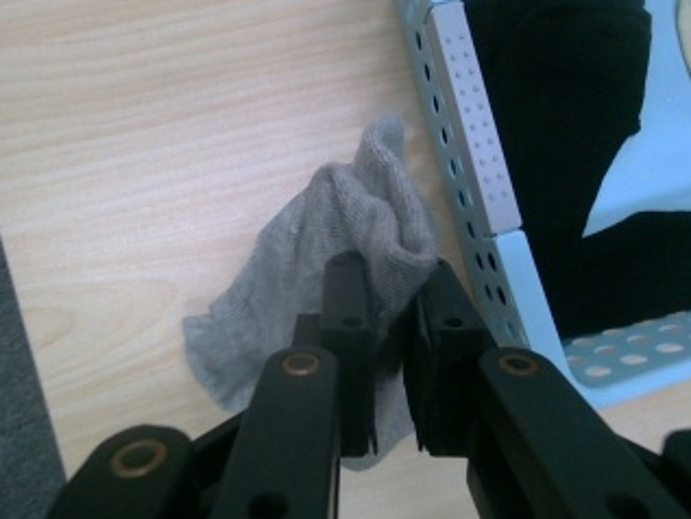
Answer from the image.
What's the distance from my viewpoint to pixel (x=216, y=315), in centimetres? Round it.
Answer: The depth is 21 cm.
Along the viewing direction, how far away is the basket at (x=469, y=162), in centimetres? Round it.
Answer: 16 cm from the camera.
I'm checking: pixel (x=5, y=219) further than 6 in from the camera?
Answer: Yes.
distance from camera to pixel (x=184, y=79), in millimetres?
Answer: It's 226 mm away.
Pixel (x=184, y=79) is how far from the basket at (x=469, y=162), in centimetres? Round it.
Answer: Somewhere around 15 cm.
